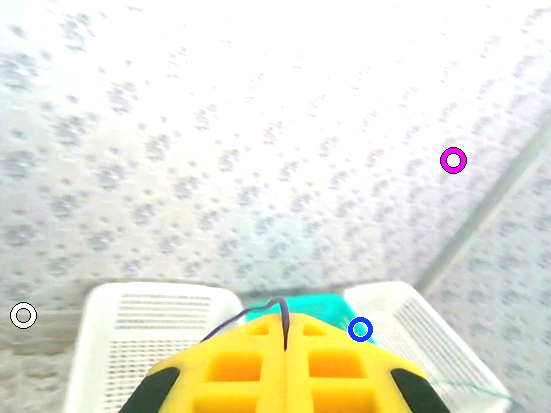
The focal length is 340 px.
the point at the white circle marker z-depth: 23.4 in
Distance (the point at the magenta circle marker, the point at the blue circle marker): 17.0 in
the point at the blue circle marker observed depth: 28.5 in
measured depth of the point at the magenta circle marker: 30.2 in
